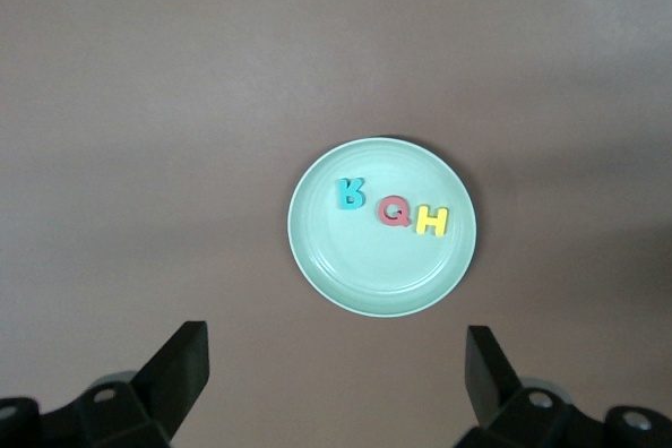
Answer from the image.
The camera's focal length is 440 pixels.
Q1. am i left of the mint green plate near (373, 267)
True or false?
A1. true

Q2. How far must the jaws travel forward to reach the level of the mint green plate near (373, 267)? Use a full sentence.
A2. Depth-wise, along the approach, the mint green plate near (373, 267) lies in front of the fingers by 32.8 cm.

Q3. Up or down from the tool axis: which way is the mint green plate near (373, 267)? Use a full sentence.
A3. For pointing at the mint green plate near (373, 267), the required vertical shift in the tool frame is down.

